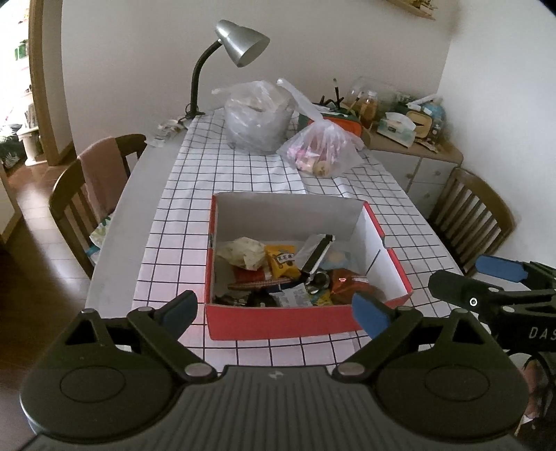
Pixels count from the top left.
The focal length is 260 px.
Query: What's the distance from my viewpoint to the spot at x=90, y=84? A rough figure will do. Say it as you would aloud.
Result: seventy-five centimetres
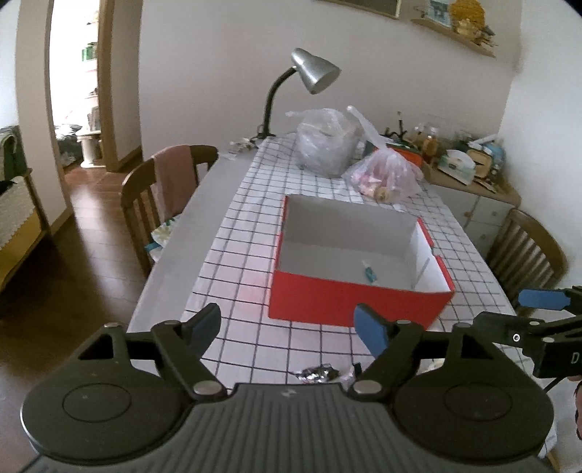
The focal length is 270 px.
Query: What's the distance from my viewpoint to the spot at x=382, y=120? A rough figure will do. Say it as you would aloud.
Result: one hundred nine centimetres
